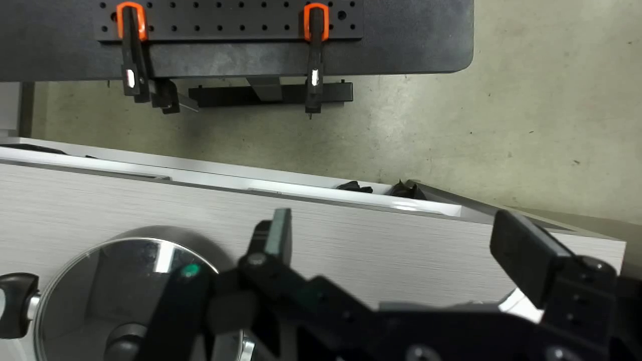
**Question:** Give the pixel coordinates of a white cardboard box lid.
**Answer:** I don't see any white cardboard box lid in this image.

